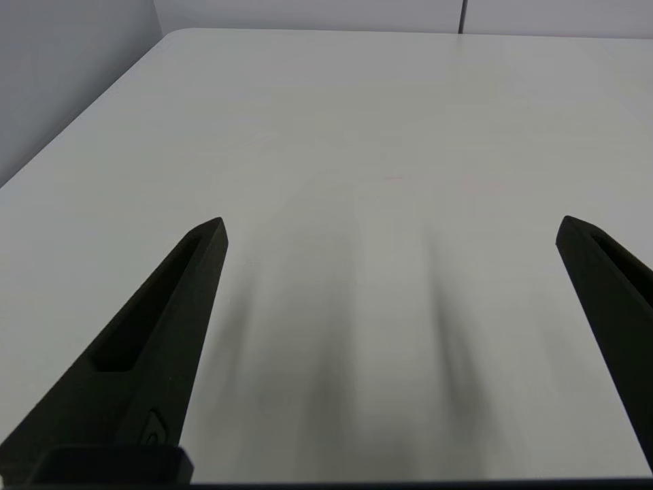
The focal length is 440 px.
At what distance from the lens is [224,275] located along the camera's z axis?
0.26m

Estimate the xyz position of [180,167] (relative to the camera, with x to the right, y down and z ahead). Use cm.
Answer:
(-11.0, -5.9, 34.5)

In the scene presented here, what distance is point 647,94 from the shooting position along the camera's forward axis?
41.8 cm

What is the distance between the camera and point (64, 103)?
1.390 ft

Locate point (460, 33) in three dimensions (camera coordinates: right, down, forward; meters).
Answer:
(0.175, -0.276, 0.560)

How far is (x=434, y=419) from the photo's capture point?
18.2 centimetres

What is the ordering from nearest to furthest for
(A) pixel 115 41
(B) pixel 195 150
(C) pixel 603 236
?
(C) pixel 603 236
(B) pixel 195 150
(A) pixel 115 41

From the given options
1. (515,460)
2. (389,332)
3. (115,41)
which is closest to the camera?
(515,460)

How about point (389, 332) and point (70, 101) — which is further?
point (70, 101)

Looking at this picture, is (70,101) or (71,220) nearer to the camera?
(71,220)

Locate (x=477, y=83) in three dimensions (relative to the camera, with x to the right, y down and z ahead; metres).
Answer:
(0.157, -0.168, 0.444)

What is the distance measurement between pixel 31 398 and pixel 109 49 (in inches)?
16.57

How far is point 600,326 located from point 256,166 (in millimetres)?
277

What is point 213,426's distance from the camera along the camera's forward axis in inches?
7.43

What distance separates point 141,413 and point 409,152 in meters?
0.30

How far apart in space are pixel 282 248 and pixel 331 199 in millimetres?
57

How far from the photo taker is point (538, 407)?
0.18 meters

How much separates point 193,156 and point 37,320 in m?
0.17

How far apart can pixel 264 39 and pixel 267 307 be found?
0.42m

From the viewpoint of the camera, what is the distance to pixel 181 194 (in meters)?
0.32

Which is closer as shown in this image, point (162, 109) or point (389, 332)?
point (389, 332)

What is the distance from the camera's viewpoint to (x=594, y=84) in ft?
1.43

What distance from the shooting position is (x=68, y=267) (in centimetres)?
26.7
